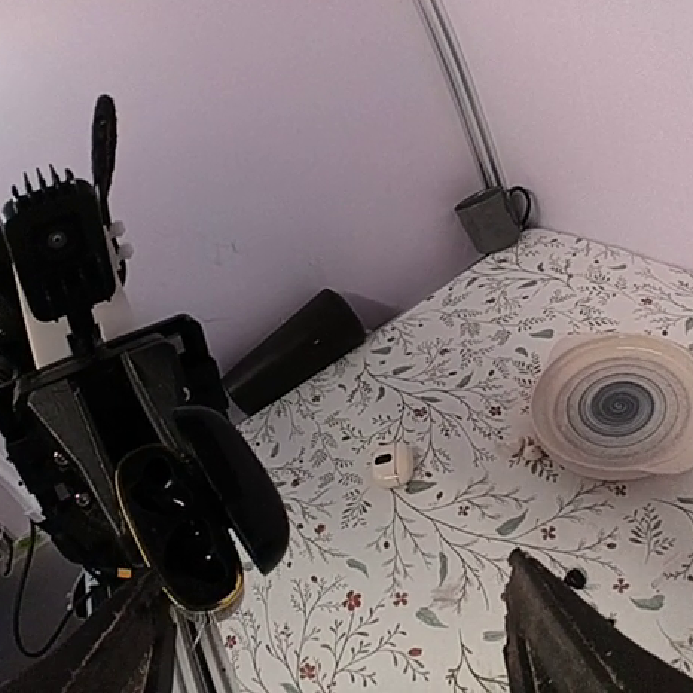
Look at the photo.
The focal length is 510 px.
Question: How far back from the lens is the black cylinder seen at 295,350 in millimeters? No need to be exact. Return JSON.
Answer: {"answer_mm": 712}

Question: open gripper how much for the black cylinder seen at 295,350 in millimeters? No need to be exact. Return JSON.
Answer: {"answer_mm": 83}

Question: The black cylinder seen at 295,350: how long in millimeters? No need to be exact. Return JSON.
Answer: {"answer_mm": 212}

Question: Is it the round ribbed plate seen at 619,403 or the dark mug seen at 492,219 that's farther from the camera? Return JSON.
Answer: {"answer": "dark mug"}

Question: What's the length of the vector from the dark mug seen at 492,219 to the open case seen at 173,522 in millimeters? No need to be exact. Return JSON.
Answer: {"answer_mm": 747}

